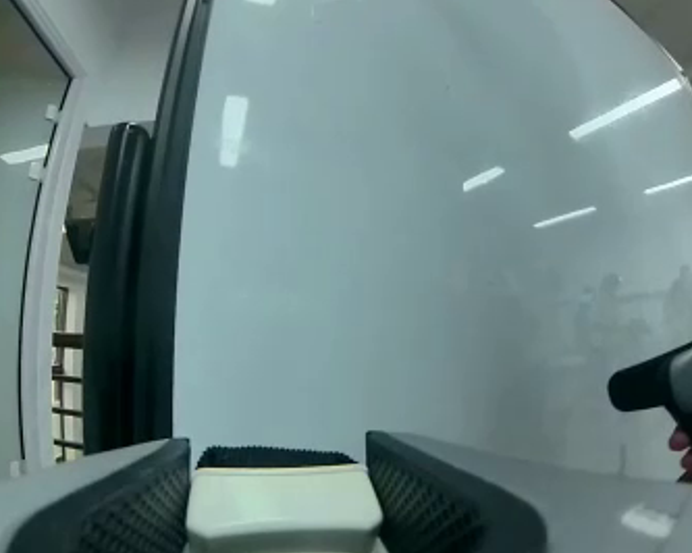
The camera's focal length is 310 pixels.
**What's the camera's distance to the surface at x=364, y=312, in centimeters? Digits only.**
15.7

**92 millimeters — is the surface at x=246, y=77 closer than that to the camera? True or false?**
False.

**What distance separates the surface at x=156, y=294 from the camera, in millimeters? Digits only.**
120

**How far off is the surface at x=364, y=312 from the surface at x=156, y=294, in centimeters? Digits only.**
9.9

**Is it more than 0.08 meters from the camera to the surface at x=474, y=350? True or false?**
True.

